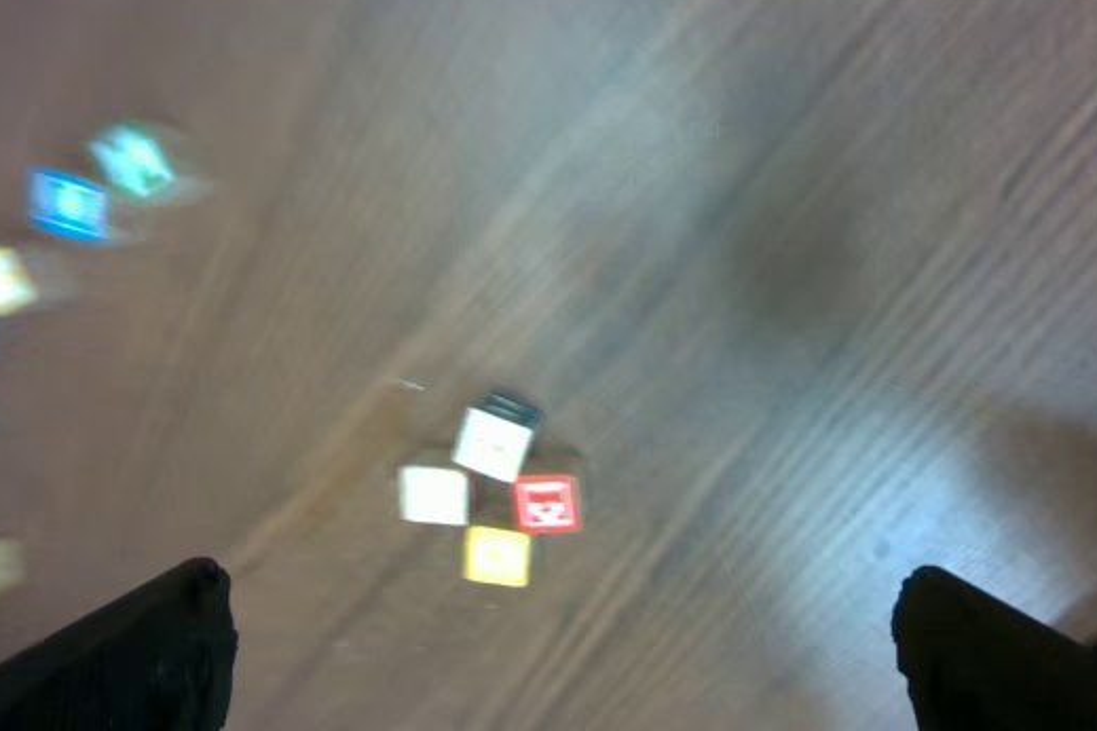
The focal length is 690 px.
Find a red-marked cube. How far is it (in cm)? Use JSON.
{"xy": [546, 491], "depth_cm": 32.9}
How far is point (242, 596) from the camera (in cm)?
40.1
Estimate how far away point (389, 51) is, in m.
0.318
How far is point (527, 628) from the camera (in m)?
0.383
